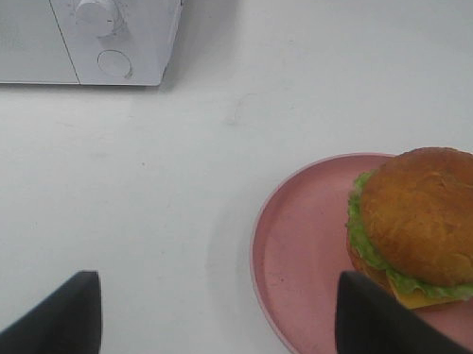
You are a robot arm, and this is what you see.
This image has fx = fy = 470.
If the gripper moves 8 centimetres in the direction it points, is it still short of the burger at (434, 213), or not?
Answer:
yep
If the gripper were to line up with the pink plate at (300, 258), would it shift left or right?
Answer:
Right, judging by the image.
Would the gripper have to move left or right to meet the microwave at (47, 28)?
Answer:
The answer is left.
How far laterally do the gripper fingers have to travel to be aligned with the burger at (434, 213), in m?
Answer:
Around 0.121 metres right.
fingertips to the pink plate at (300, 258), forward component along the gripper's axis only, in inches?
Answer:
I'd say 9.4 inches.
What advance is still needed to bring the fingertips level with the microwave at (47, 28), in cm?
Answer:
Still 40.0 centimetres.
